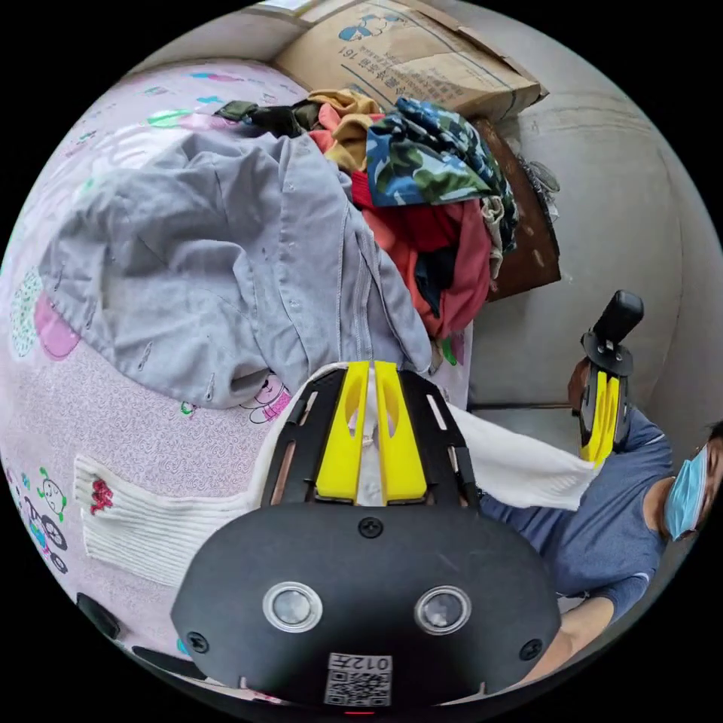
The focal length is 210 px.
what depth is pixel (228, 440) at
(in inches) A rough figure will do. About 10 in.
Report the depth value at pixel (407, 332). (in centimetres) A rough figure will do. 42 cm, roughly.
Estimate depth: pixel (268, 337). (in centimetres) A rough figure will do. I'd say 29 cm.
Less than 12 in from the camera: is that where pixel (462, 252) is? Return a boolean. False
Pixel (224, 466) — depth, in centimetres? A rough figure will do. Somewhere near 23 cm.
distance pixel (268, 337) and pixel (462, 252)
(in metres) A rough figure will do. It comes to 0.46 m.
